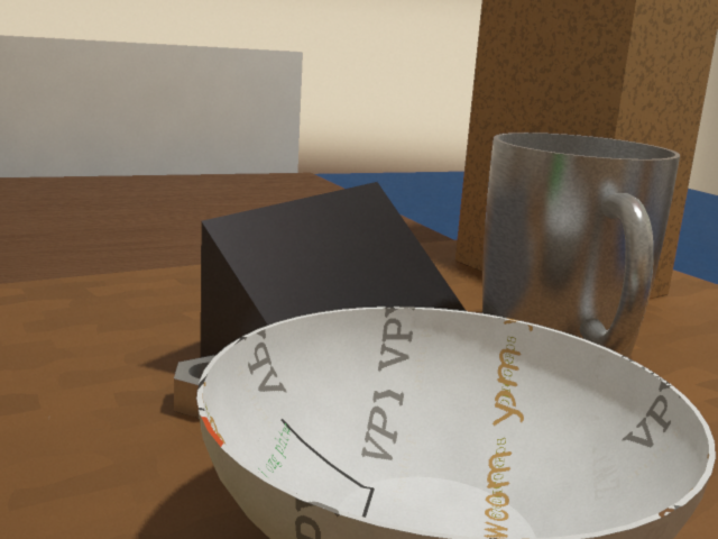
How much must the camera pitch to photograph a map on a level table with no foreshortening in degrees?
73

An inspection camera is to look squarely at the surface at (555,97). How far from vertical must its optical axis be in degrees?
90

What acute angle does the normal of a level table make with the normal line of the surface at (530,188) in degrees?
89

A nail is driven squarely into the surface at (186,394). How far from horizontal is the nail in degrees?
0

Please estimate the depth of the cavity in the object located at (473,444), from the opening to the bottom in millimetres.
45

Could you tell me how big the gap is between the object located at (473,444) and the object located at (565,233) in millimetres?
46

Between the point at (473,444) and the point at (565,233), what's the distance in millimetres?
110

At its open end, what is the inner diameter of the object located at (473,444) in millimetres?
133

